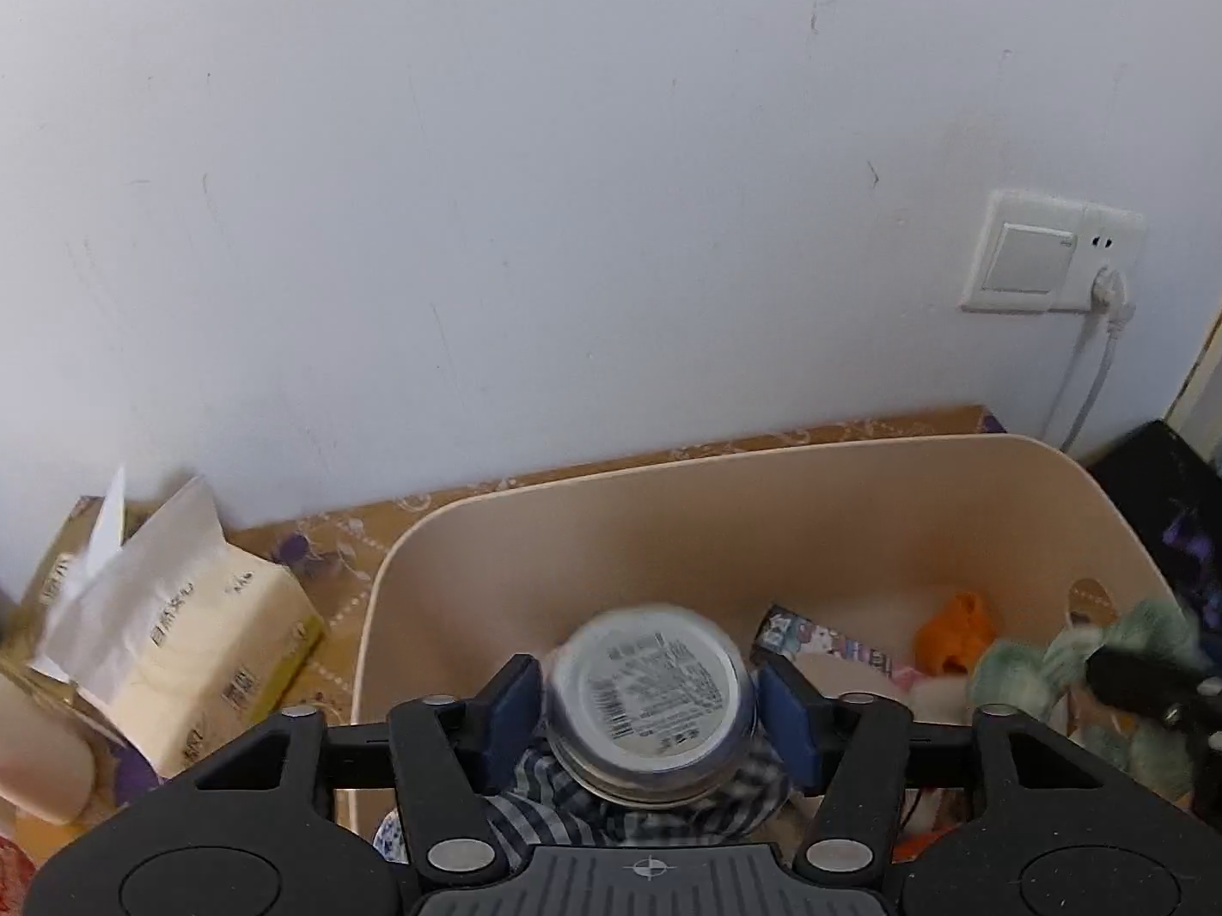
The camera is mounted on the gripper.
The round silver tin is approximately 45 millimetres in width.
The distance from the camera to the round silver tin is 131 millimetres.
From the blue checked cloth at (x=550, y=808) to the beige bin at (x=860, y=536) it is 197 millimetres.
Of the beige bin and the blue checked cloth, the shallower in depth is the blue checked cloth.
